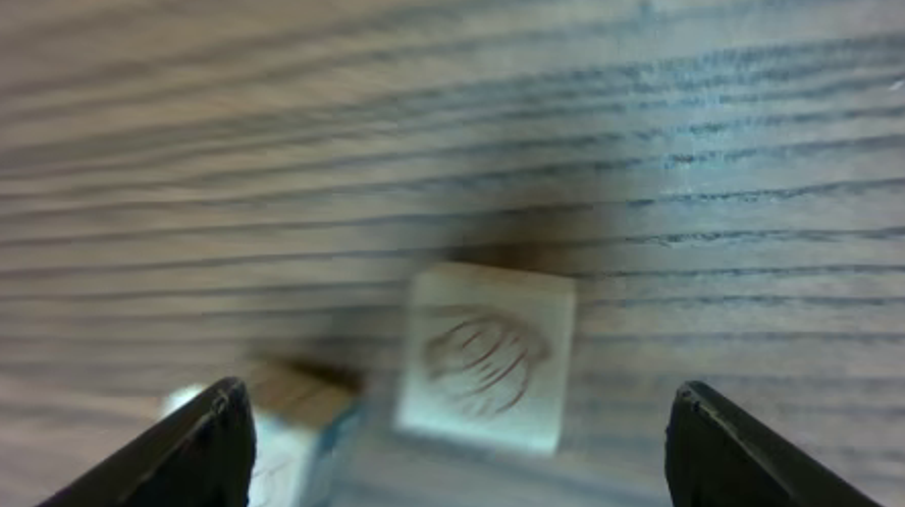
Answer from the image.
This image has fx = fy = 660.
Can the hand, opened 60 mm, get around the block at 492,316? yes
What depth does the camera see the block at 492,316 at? 151 mm
